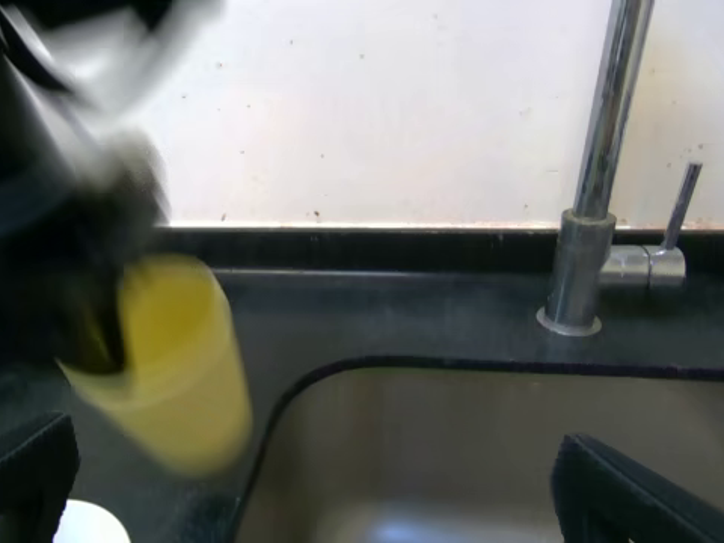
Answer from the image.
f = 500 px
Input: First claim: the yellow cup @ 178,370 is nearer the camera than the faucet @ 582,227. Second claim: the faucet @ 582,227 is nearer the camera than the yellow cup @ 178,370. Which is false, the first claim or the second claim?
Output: the second claim
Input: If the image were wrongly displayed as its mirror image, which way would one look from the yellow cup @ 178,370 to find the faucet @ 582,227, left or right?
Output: left
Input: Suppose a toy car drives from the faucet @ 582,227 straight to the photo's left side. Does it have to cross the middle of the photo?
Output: yes
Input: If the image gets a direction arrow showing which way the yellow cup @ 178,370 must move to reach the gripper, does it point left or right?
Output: right
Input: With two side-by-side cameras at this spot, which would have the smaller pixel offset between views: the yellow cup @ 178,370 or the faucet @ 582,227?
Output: the faucet
